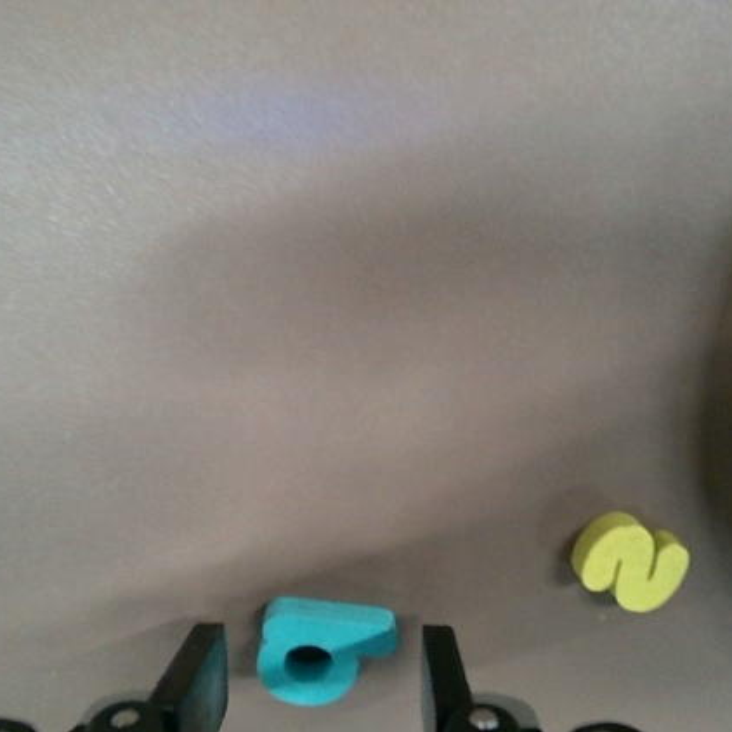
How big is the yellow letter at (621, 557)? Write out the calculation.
Real size ≈ 2.7 cm
Endpoints: (577, 534), (679, 588)
Size in the image = √((679 − 577)² + (588 − 534)²) = 115 px
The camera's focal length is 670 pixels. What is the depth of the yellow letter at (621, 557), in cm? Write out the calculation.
Depth = focal length × real size / size in the image = 670 × 2.7 / 115 = 15.7 cm
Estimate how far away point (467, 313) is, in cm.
14.5
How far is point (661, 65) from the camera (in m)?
0.13
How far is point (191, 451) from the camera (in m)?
0.15
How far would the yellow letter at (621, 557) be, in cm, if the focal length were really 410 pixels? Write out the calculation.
Depth = focal length × real size / size in the image = 410 × 2.7 / 115 = 9.6 cm
